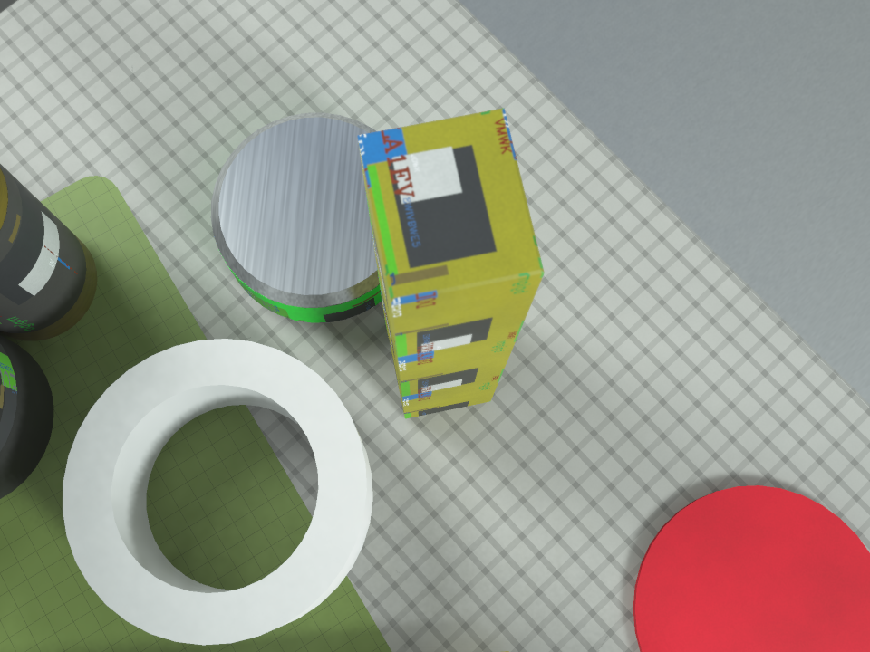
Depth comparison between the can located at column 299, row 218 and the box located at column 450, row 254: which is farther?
The can is deeper.
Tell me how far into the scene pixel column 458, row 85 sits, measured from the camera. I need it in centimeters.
46.1 cm from the camera.
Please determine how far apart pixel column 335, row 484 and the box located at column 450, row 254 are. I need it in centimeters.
Close to 15.7 cm.
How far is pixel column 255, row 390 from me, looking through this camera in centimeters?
Depth: 37.8 cm.
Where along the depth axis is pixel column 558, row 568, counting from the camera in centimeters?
41.2 cm, roughly.
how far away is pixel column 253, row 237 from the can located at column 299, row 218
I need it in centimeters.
Around 2.0 cm, point to point.
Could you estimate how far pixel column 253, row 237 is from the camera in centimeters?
I'd estimate 40.6 cm.
